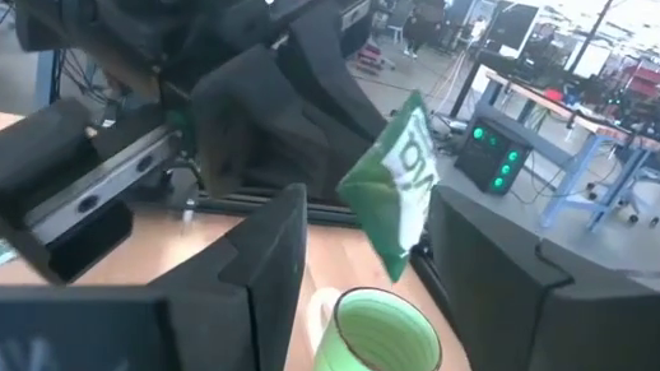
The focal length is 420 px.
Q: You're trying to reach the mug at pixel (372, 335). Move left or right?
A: Right!
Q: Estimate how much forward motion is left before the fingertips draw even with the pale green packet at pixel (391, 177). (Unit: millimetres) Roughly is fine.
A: 12 millimeters ahead.
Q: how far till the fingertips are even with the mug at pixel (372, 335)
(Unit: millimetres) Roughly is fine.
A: Around 164 millimeters forward.
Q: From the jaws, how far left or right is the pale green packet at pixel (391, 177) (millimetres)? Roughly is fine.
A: Maybe 7 millimeters to the right.
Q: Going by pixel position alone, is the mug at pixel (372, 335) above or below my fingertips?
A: The mug at pixel (372, 335) appears below the fingertips in the photo.
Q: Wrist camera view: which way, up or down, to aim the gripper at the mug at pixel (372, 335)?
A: The gripper should go down.
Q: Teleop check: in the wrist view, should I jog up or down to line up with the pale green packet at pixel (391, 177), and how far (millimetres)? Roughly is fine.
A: It's 5 millimeters up.
